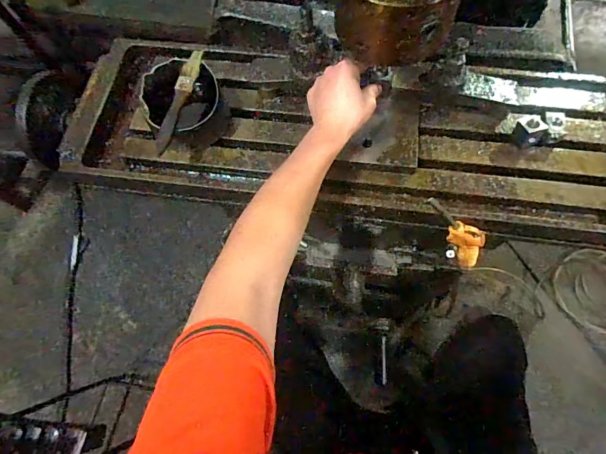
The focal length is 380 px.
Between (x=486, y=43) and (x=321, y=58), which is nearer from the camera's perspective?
(x=321, y=58)

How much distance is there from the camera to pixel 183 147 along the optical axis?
51.5cm

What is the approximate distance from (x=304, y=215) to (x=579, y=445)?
1.333m

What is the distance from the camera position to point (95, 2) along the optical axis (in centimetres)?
146.0

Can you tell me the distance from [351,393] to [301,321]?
0.452 feet

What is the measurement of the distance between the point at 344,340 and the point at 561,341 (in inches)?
38.96

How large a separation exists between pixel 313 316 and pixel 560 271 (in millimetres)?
1097

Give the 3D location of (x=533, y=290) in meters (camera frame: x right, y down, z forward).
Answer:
(0.761, 0.210, 1.261)

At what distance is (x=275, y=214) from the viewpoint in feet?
1.139

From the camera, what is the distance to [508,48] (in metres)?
0.544

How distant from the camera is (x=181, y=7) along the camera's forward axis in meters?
1.367

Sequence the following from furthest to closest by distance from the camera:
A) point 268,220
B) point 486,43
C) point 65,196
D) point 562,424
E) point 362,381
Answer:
point 562,424 > point 362,381 > point 486,43 > point 65,196 > point 268,220

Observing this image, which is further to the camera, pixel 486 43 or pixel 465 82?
pixel 486 43

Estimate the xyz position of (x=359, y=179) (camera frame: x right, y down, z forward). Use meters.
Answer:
(0.074, -0.062, 0.495)

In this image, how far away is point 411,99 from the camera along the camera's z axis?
50.0 cm

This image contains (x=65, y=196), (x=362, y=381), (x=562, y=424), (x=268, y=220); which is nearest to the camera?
(x=268, y=220)

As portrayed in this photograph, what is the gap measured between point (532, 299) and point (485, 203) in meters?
0.958

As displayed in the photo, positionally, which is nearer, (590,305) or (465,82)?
(465,82)

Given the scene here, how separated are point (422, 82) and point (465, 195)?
159 mm

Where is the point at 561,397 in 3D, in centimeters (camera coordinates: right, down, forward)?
(81.4, 53.6, 120.7)

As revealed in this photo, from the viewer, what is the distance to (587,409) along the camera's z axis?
3.913 feet

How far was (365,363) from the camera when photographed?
0.630 meters

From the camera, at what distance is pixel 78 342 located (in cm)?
41.6
